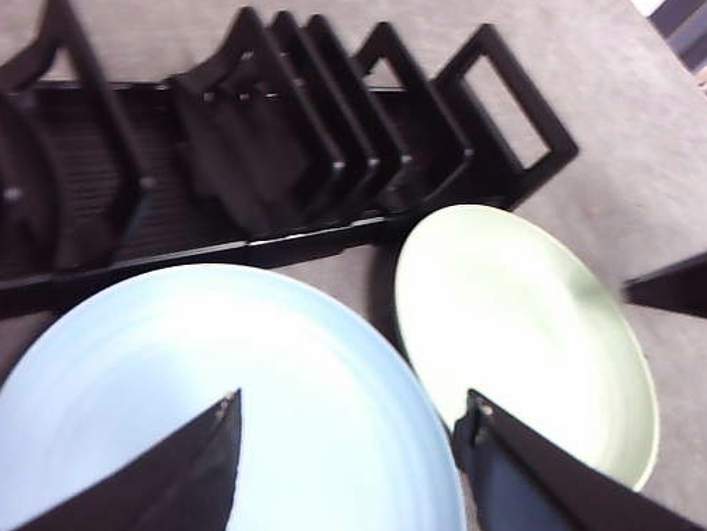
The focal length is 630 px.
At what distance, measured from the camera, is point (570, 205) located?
546 millimetres

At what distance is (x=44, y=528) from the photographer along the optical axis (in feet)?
0.26

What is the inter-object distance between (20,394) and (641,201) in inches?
22.23

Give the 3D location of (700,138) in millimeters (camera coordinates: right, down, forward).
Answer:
(425, -156, 788)

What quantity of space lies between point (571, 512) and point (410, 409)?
0.792ft

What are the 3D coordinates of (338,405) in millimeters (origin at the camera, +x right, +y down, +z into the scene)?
(-8, 71, 320)

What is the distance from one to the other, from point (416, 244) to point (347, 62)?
11.2 centimetres

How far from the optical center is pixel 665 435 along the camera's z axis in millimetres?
442

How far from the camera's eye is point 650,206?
0.62m

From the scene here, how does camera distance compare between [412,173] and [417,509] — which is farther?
[412,173]

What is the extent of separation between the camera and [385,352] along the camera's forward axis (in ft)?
1.07

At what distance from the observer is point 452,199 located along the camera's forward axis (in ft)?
1.43

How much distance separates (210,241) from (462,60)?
10.30 inches

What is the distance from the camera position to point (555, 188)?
0.55 m

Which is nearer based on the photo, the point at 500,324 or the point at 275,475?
the point at 275,475

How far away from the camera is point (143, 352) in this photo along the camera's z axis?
0.28 m

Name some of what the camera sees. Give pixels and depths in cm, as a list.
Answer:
- rack (219,157): 34.3 cm
- blue plate (301,423): 30.7 cm
- green plate (525,327): 42.7 cm

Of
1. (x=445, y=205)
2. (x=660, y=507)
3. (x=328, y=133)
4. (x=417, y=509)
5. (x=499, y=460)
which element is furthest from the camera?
(x=445, y=205)
